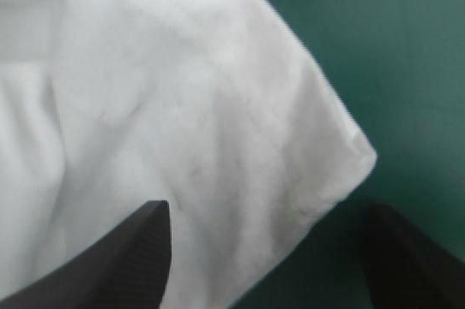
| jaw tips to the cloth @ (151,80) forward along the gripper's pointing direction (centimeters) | 2.5 |
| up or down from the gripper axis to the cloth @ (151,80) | up |
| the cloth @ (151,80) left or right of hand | left |
